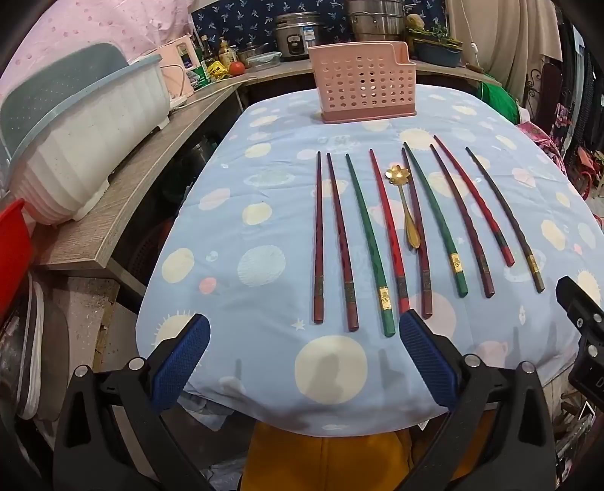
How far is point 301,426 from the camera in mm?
132

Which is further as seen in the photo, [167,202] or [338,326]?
[167,202]

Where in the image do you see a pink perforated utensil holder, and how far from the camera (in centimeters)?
(364,83), 31.3 centimeters

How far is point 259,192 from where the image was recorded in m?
0.284

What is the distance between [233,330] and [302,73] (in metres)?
0.831

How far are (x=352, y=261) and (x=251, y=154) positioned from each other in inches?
10.13

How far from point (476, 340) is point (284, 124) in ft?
1.466

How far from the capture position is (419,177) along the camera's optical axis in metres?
0.248

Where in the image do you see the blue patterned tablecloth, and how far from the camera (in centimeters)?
(264, 358), 16.2 centimeters

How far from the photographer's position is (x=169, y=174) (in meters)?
0.627

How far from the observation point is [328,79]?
31.3 centimetres

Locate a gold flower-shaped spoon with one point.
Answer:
(404, 208)

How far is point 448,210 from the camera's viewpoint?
0.211 meters

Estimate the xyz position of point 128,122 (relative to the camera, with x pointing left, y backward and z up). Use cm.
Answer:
(31.7, -28.8, 22.2)

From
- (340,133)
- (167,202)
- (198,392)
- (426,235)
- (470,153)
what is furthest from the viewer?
(167,202)

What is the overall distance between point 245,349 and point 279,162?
0.254m

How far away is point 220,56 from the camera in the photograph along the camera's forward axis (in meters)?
0.843

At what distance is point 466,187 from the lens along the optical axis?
0.226 metres

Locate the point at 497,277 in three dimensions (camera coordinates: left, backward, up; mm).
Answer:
(-177, -155, -29)

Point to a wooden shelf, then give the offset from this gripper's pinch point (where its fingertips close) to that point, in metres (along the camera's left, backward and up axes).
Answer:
(125, 211), offset (0.221, -0.094, 0.077)

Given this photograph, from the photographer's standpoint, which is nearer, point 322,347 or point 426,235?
point 322,347

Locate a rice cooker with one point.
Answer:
(298, 36)

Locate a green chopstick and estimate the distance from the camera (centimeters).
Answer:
(370, 241), 20.5 centimeters
